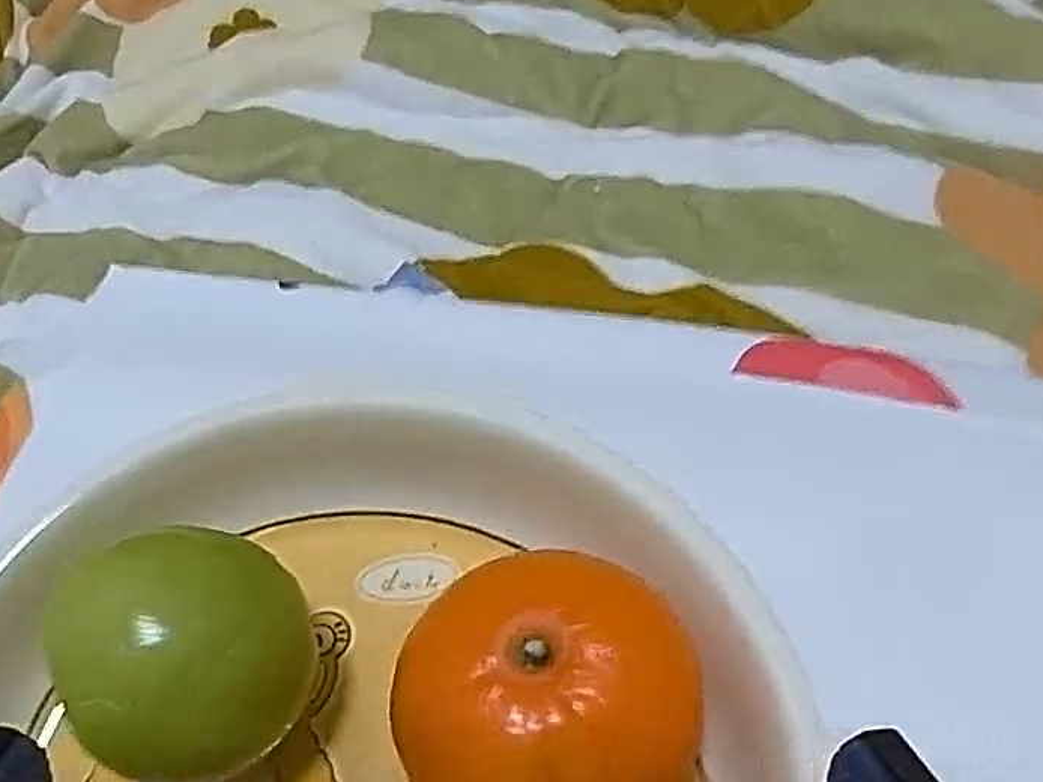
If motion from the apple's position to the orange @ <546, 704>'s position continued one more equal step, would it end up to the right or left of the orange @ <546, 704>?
right
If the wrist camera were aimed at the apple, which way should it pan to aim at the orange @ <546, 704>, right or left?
right
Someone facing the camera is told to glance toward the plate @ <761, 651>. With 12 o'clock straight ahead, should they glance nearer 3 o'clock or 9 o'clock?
9 o'clock
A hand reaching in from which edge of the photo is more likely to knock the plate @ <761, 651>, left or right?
right
